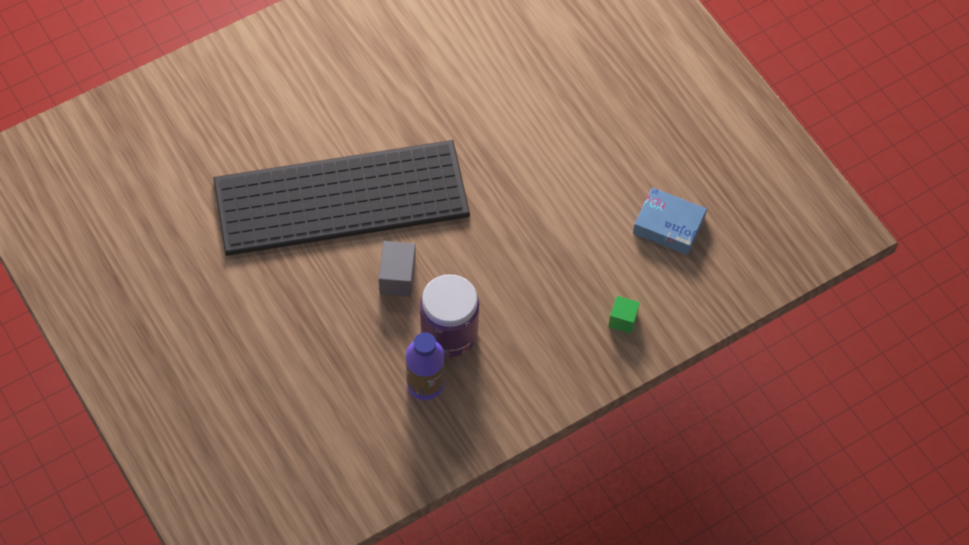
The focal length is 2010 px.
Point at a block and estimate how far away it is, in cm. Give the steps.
Pixel: (397, 269)
Edges: (394, 294), (400, 242)
Apparent size = sqrt((400 - 394)**2 + (294 - 242)**2) = 52 px
True size ~ 7.5 cm
Distance = focal length * true size / apparent size = 2010 * 7.5 / 52 = 289.9 cm
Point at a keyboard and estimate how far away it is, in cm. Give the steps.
Pixel: (340, 197)
Edges: (220, 216), (461, 178)
Apparent size = sqrt((461 - 220)**2 + (216 - 178)**2) = 244 px
True size ~ 35.5 cm
Distance = focal length * true size / apparent size = 2010 * 35.5 / 244 = 292.4 cm
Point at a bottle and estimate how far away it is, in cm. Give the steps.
Pixel: (425, 367)
Edges: (406, 366), (443, 366)
Apparent size = 443 - 406 = 37 px
True size ~ 5.1 cm
Distance = focal length * true size / apparent size = 2010 * 5.1 / 37 = 277.1 cm
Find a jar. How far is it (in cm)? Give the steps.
Pixel: (450, 313)
Edges: (420, 316), (478, 316)
Apparent size = 478 - 420 = 58 px
True size ~ 8.0 cm
Distance = focal length * true size / apparent size = 2010 * 8.0 / 58 = 277.2 cm
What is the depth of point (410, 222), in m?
2.907
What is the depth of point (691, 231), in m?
2.892
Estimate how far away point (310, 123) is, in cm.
300.1
